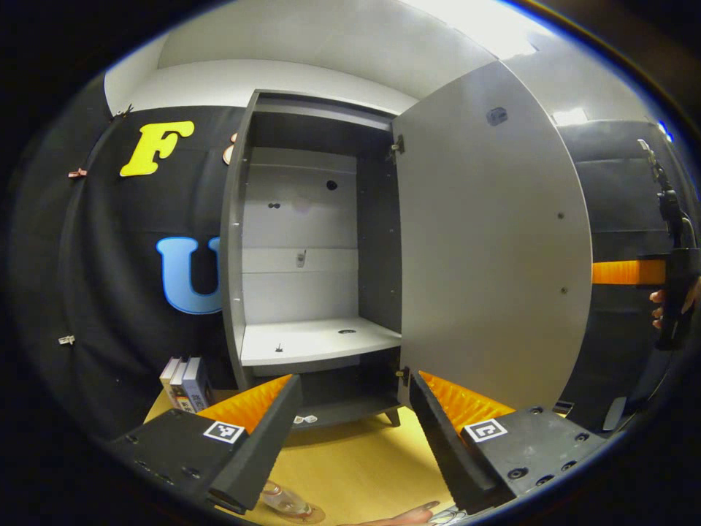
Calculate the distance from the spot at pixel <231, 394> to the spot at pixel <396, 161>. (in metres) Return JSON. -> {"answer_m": 1.028}
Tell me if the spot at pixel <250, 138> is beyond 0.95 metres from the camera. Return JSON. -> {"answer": false}
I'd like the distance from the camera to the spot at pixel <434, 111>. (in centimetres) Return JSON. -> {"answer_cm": 37.0}
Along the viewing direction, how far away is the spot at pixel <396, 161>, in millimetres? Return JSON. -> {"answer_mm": 528}
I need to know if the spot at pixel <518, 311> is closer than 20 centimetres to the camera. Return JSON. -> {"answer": false}
